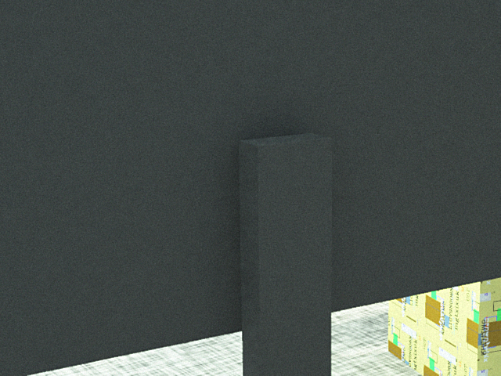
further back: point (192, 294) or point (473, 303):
Point (473, 303).
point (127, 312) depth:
61.5cm.
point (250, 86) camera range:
62.8cm.
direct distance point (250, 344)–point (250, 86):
16.9cm.
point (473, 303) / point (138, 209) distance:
37.5cm.
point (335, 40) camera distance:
65.3cm.
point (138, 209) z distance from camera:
60.6cm.
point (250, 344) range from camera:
64.8cm.
